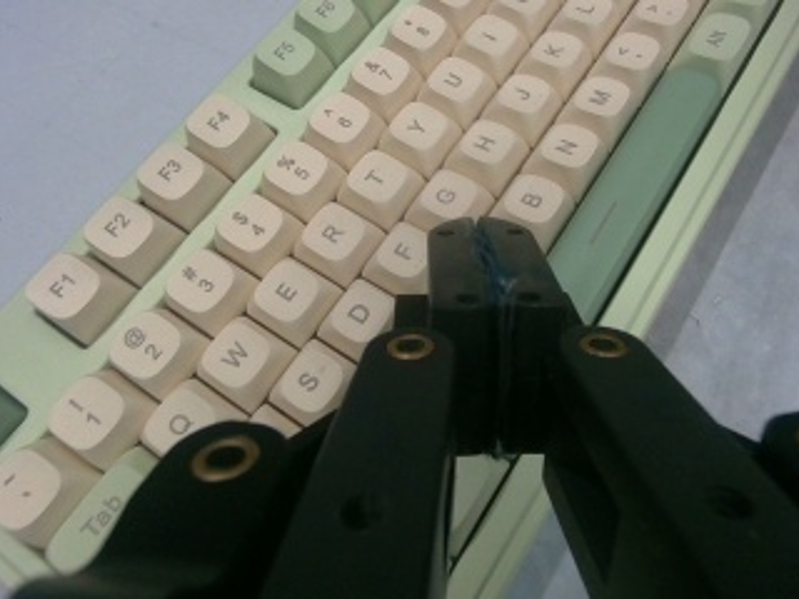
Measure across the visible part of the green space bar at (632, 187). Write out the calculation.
Physical size: about 1.7 cm
Endpoints: (602, 170), (660, 204)
Size in the image = sqrt((660 - 602)^2 + (204 - 170)^2) = 67 px
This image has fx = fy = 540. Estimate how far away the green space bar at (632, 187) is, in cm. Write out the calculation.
Depth = focal length * physical size / size in the image = 540 * 1.7 / 67 = 13.7 cm
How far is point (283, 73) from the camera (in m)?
0.15
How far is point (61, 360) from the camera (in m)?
0.13
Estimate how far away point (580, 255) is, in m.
0.13
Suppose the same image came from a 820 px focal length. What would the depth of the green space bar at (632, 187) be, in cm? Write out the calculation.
Depth = focal length * physical size / size in the image = 820 * 1.7 / 67 = 20.8 cm
